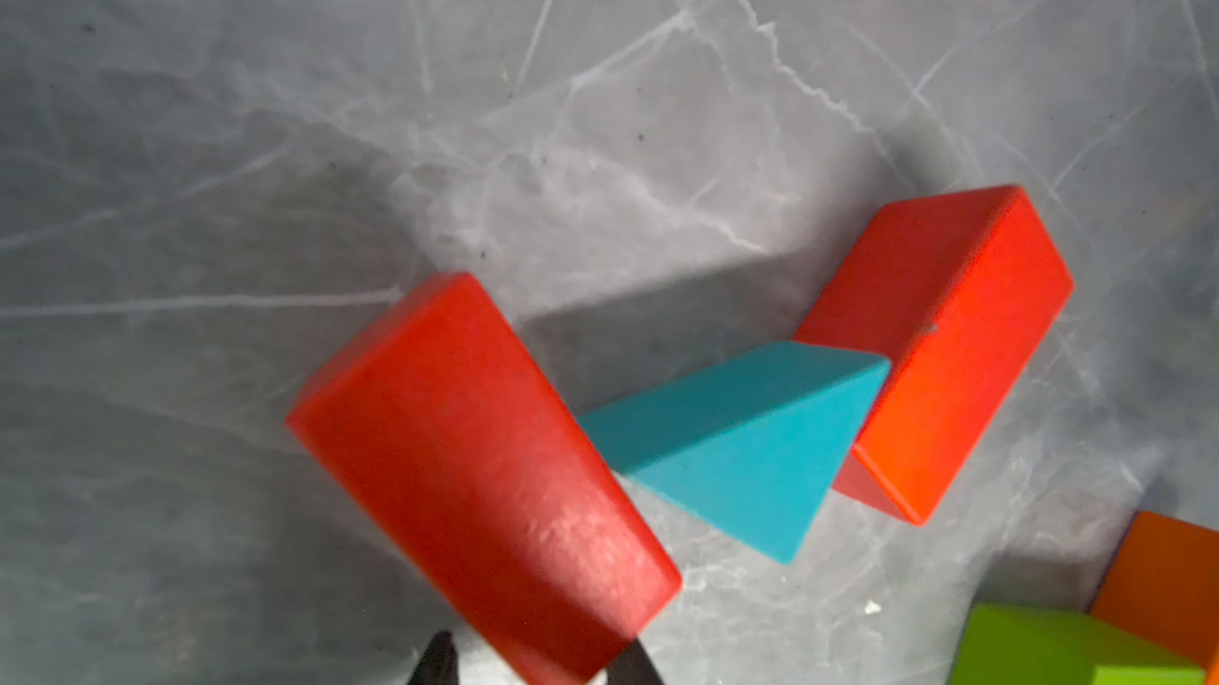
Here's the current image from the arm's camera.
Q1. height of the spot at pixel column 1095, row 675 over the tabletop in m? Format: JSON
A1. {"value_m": 0.029}

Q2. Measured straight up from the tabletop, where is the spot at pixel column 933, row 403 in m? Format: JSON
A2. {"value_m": 0.029}

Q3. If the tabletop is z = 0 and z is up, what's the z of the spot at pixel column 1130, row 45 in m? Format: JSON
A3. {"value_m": 0.000}

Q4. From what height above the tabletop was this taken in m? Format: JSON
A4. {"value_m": 0.097}

